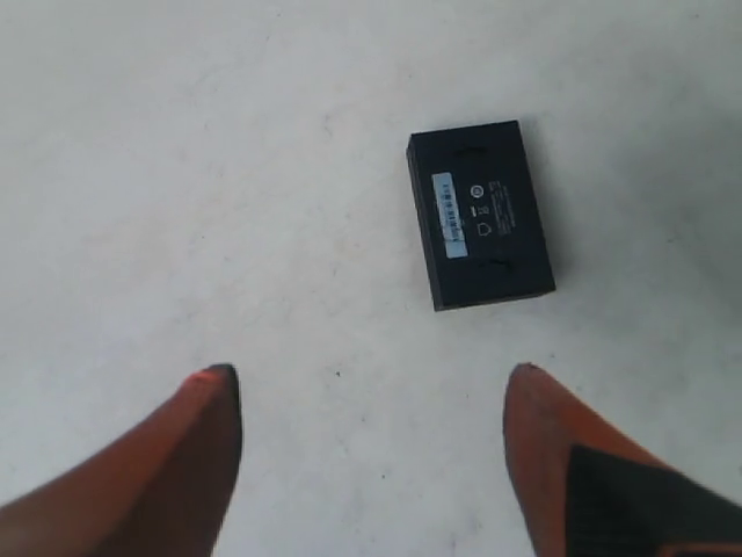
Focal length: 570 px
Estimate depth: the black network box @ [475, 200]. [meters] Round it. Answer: 0.26 m
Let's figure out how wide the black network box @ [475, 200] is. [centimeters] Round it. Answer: 5 cm
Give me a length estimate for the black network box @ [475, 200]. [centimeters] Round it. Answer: 8 cm
